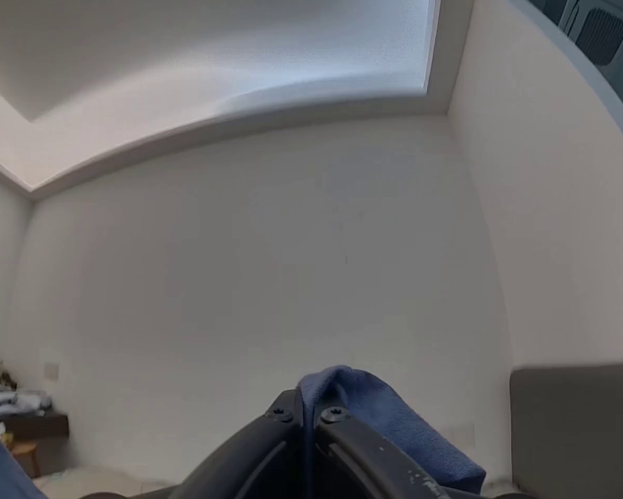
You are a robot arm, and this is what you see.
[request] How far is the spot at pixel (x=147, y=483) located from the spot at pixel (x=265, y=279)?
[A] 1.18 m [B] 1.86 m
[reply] A
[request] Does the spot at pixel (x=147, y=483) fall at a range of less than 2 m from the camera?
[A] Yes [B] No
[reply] A
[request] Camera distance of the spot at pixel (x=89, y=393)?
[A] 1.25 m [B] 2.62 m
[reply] A
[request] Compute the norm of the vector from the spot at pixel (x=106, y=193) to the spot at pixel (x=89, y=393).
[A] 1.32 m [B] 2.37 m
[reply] A
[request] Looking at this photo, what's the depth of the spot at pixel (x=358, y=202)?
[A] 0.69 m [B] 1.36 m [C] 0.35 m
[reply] B
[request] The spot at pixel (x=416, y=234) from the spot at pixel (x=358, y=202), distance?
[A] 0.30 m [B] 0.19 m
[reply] A
